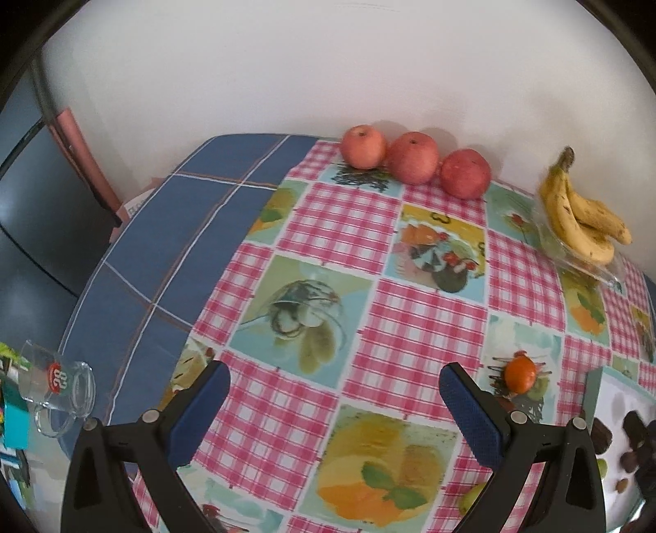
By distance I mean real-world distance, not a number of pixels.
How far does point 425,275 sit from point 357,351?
4.21 inches

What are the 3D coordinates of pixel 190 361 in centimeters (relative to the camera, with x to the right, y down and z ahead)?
(-14.7, 7.5, 22.4)

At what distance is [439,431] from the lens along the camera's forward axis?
0.597 ft

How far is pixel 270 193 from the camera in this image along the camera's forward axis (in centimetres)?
33.0

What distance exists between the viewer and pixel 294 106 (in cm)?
36.5

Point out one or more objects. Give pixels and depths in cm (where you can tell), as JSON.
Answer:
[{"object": "clear plastic tray", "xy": [591, 271]}, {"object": "pink-checked fruit-print tablecloth", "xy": [340, 230], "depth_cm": 28.5}, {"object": "red label", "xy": [55, 390]}, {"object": "cloth", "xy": [420, 342], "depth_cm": 22.2}]

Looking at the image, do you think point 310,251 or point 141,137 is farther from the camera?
point 141,137

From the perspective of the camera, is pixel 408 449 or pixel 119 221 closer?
pixel 408 449

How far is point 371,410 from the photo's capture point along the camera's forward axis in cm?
19.7

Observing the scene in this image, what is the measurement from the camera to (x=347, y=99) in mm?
328

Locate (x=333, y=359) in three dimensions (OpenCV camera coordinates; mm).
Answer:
(1, 64, 221)

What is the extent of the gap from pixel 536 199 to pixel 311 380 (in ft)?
1.23

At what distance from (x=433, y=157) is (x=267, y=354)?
31.3cm

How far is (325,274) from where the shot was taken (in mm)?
262

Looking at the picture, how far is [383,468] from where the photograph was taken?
0.17 meters

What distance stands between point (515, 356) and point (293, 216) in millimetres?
302

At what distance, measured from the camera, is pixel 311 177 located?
0.34 m

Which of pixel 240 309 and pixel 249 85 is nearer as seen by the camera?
pixel 240 309
